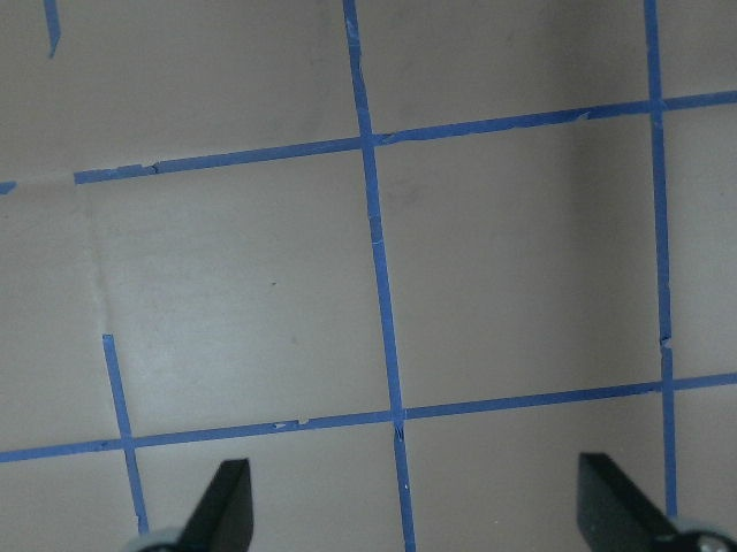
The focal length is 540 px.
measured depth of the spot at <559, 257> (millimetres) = 455
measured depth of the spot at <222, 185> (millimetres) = 452
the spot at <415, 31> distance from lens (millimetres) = 430
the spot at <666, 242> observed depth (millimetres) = 452
